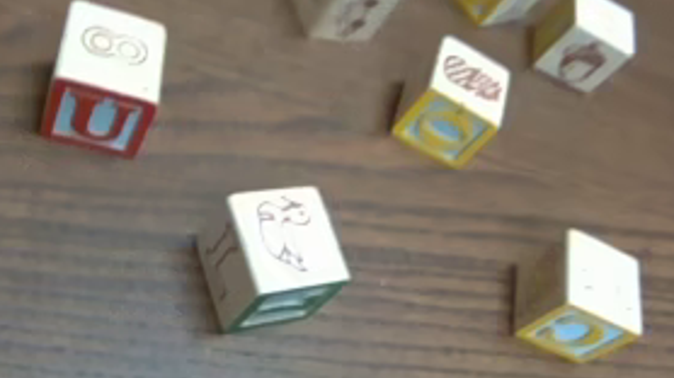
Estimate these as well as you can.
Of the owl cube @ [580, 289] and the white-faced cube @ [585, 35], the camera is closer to the owl cube.
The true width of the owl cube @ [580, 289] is 4cm.
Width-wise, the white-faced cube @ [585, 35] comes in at 4cm.
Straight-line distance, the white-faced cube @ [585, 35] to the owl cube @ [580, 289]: 13cm.
